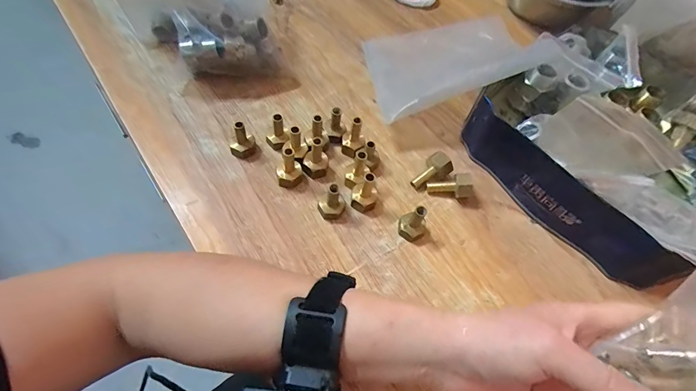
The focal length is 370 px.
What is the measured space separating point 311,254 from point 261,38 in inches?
8.94

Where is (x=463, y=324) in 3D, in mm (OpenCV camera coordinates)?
(66, 74, 212)

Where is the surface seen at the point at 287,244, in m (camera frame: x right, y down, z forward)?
(-0.052, 0.042, 0.319)

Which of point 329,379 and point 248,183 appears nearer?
point 329,379

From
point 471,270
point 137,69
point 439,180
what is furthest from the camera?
point 137,69

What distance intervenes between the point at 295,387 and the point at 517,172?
271mm

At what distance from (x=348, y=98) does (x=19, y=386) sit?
35.6cm

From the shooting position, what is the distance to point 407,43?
446mm

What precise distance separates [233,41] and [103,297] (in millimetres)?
261

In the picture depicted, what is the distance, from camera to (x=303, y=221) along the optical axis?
33.2 centimetres

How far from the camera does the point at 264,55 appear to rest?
1.274 feet

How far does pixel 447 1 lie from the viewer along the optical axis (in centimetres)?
54.8

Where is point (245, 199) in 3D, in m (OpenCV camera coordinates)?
(-0.094, 0.004, 0.339)

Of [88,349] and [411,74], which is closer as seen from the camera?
[88,349]

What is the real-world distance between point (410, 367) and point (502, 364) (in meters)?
0.052

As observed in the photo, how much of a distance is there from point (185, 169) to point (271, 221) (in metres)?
0.100

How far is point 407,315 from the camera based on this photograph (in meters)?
0.222

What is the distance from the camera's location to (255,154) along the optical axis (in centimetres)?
36.5

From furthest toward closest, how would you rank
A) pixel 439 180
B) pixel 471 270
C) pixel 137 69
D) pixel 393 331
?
pixel 137 69 > pixel 439 180 > pixel 471 270 > pixel 393 331

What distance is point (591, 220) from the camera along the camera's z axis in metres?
0.322

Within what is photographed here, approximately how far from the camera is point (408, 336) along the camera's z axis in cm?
21.5

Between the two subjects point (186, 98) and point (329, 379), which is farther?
point (186, 98)

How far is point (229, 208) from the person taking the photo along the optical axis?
1.086 feet
